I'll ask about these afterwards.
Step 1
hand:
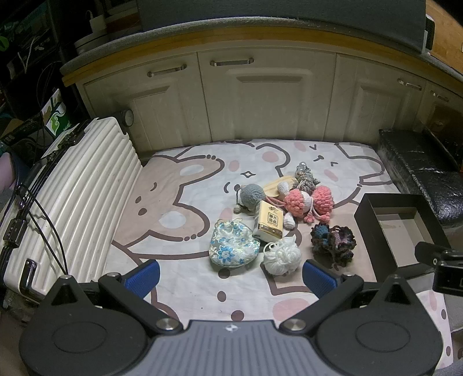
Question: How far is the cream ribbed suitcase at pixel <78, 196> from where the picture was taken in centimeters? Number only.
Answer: 35.1

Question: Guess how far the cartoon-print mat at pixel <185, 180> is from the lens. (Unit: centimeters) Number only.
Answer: 53.2

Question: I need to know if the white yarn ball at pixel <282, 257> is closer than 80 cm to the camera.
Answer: Yes

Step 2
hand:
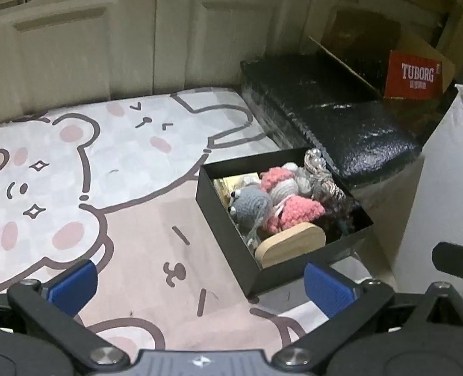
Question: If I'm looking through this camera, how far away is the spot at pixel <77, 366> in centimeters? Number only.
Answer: 5.6

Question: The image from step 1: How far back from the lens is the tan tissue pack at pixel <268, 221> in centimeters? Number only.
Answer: 40.0

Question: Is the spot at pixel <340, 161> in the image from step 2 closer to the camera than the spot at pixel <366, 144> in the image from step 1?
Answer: Yes

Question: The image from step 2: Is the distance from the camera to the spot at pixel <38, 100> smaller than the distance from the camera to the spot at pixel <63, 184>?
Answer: No

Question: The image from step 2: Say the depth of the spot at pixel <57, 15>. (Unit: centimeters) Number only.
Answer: 43.8

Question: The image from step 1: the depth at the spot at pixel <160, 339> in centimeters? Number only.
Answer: 5.2

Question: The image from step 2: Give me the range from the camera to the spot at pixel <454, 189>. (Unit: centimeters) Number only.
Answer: 51.1

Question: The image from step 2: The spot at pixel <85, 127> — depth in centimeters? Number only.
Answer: 56.0

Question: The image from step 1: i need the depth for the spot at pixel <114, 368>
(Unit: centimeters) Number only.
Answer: 3.6

